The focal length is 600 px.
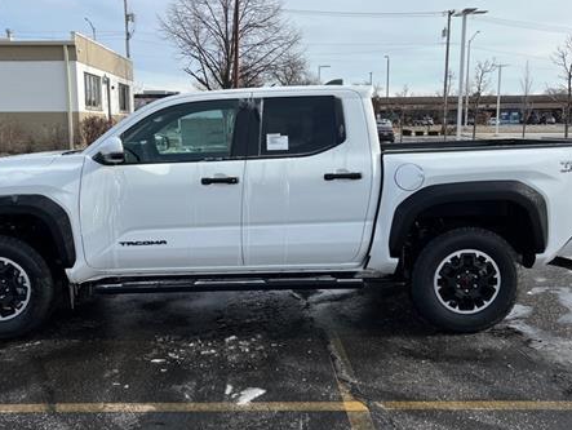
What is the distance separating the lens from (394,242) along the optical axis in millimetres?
4632

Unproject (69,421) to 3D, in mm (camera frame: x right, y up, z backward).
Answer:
(-1281, -1221, -3481)

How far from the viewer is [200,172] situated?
14.6ft

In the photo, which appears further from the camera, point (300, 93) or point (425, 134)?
point (425, 134)

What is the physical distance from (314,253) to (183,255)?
998 millimetres

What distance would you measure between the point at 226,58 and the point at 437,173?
2708 centimetres

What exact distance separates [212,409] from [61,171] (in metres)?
2.12

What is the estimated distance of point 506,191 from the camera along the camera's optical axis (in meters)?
4.56

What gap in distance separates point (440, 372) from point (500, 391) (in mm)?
413

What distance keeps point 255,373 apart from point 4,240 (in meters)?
2.19

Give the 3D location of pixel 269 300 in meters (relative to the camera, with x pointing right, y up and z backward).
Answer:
(-0.16, -0.82, -5.78)

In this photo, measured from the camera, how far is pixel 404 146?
554 cm

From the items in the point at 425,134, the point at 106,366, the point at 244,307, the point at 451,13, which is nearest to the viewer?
the point at 106,366

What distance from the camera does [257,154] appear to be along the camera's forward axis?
14.8ft

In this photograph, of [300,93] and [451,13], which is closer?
[300,93]

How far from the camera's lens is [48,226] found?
4.43 m

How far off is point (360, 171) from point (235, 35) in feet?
65.5

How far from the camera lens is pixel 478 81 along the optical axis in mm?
49531

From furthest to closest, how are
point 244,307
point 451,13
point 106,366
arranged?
point 451,13 > point 244,307 > point 106,366

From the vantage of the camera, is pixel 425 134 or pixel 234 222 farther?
pixel 425 134

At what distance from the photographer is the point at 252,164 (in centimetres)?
449

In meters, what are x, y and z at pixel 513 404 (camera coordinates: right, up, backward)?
(1.37, -1.15, -3.74)

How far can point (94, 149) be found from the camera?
14.5 ft
